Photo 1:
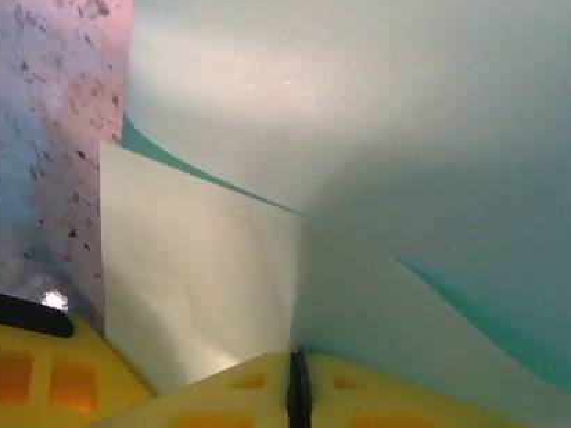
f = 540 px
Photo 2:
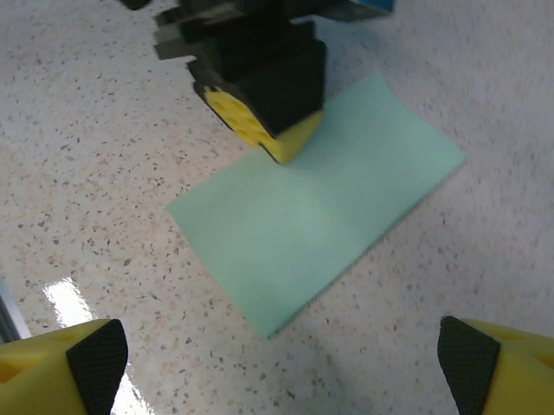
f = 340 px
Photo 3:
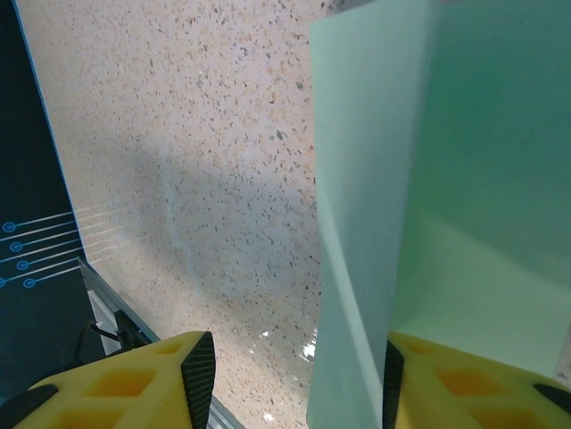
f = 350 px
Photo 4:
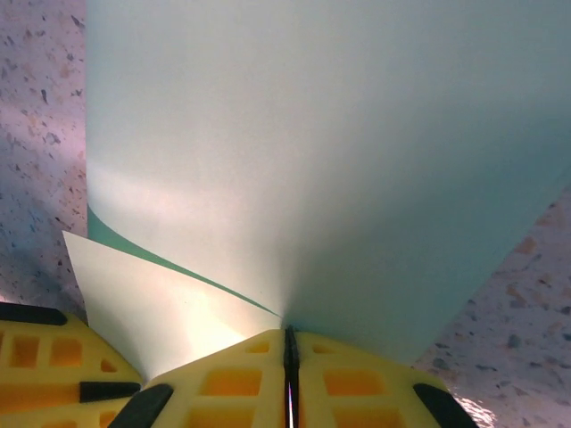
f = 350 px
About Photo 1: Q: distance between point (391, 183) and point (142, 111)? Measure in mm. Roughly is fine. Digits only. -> 45
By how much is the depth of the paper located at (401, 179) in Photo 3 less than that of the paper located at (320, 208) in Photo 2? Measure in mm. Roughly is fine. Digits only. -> 105
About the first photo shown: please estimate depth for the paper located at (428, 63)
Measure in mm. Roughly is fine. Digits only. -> 65
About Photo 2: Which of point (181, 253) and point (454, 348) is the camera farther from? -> point (181, 253)
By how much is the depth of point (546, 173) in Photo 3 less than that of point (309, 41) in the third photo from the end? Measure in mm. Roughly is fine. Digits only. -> 81
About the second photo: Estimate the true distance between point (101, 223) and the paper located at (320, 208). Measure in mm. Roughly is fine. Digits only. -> 144
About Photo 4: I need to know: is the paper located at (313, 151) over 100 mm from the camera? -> No.
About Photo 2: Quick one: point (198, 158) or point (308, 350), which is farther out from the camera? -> point (198, 158)
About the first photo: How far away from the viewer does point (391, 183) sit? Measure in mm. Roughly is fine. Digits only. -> 74
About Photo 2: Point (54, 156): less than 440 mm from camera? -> Yes.
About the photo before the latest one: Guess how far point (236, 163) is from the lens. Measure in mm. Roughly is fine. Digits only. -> 203
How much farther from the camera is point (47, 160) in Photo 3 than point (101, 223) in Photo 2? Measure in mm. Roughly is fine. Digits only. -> 391
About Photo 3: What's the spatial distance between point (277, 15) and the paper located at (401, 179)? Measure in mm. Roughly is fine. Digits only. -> 90
